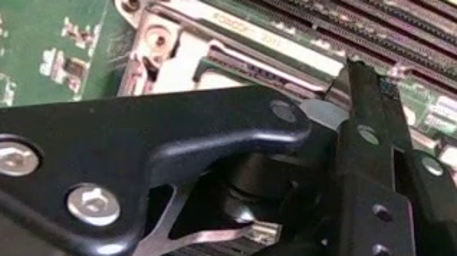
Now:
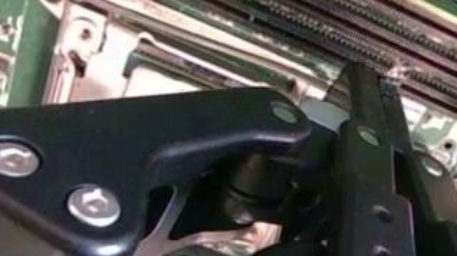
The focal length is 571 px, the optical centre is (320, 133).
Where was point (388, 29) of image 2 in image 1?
[437, 36]
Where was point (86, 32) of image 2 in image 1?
[161, 39]
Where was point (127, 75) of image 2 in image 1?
[196, 79]
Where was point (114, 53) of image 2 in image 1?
[185, 59]
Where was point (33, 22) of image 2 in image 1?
[110, 30]
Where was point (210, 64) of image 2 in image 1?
[273, 68]
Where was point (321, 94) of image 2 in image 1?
hidden
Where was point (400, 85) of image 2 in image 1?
[446, 87]
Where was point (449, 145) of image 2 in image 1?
out of view
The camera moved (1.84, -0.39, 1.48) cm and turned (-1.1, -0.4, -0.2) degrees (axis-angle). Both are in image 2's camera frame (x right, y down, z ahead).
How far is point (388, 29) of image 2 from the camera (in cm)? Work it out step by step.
Match in image 1: (437, 36)
Lens distortion: small
Without the rotation = (437, 36) rotated by (1.1, 0.4, 0.2) degrees = (442, 25)
Shift in x = 442 − 388 = 54 px
Pixels from centre = 442 − 320 = 122 px
Depth = (focal length × move right − pixels from centre × move ahead) ÷ shift = (571 × 1.84 − 122 × 1.48) ÷ 54 = (1050.64 − 180.56) ÷ 54 = 870.08 ÷ 54 = 16.1 cm
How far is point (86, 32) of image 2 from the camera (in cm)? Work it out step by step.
Match in image 1: (161, 39)
Lens distortion: small
Without the rotation = (161, 39) rotated by (1.1, 0.4, 0.2) degrees = (165, 27)
Shift in x = 165 − 86 = 79 px
Pixels from centre = 165 − 320 = -155 px
Depth = (focal length × move right − pixels from centre × move ahead) ÷ shift = (571 × 1.84 − (-155) × 1.48) ÷ 79 = (1050.64 − (-229.4)) ÷ 79 = 1280.04 ÷ 79 = 16.2 cm
